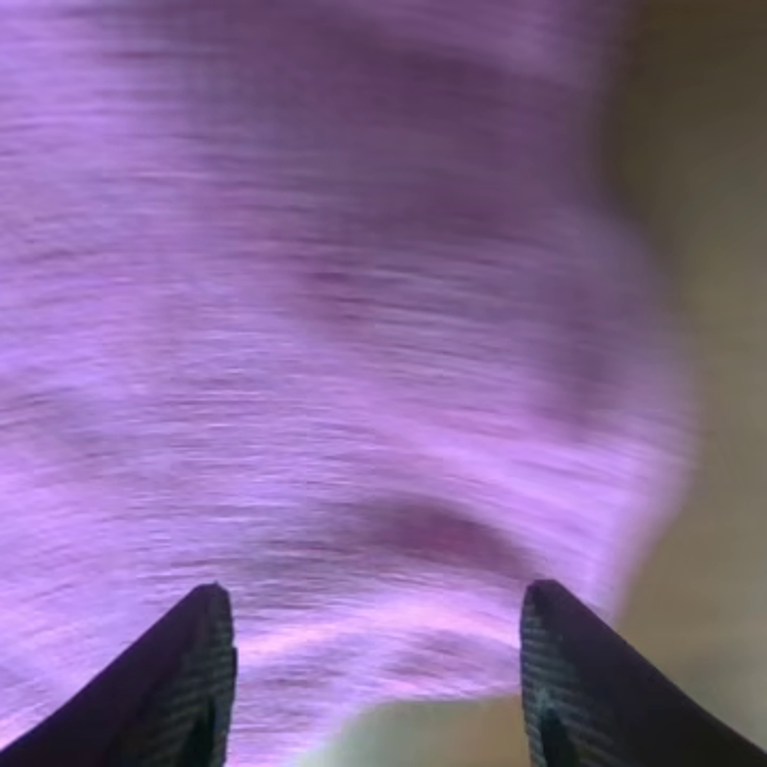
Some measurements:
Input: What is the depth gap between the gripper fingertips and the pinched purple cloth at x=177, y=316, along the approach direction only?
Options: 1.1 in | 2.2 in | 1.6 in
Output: 2.2 in
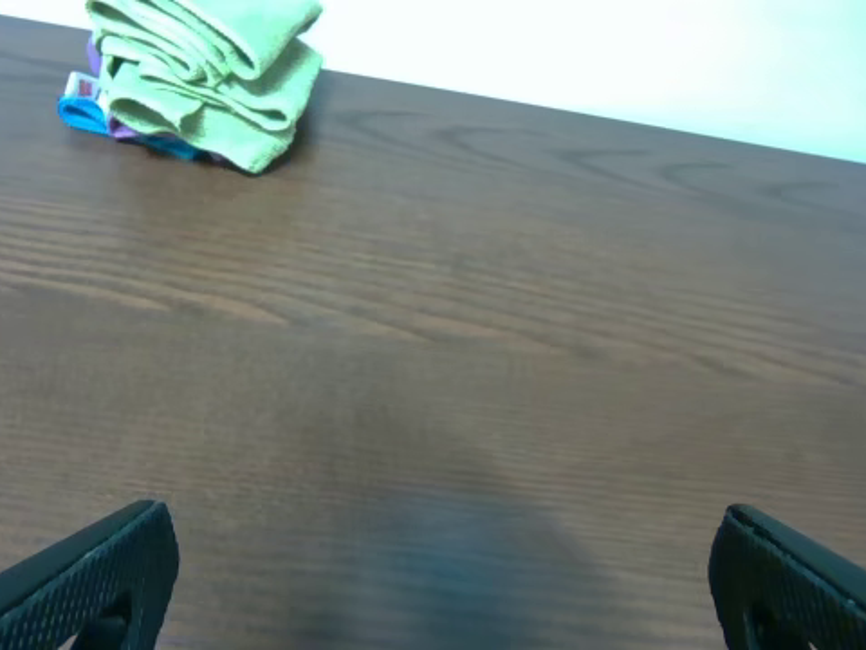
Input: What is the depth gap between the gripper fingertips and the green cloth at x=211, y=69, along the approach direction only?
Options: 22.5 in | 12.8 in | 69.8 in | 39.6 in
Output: 12.8 in
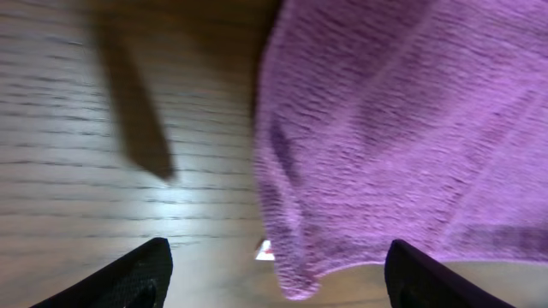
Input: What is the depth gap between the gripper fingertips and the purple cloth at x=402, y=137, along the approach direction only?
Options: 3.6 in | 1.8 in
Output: 1.8 in
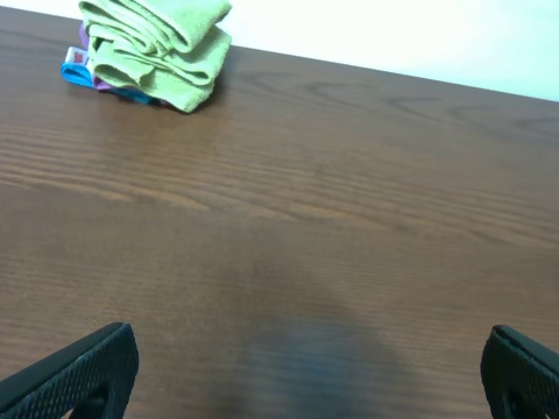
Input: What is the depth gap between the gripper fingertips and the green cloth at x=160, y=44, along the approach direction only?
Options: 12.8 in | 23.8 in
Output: 12.8 in
